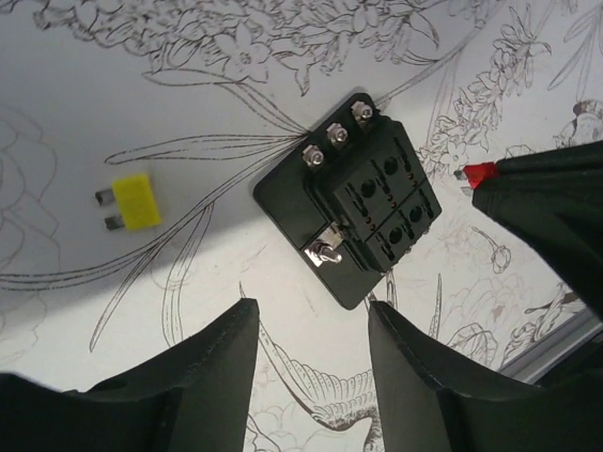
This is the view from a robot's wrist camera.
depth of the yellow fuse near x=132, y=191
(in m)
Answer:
0.150 m.
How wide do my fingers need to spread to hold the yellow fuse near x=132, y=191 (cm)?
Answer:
1.3 cm.
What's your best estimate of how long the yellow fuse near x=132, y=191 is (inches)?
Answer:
0.7 in.
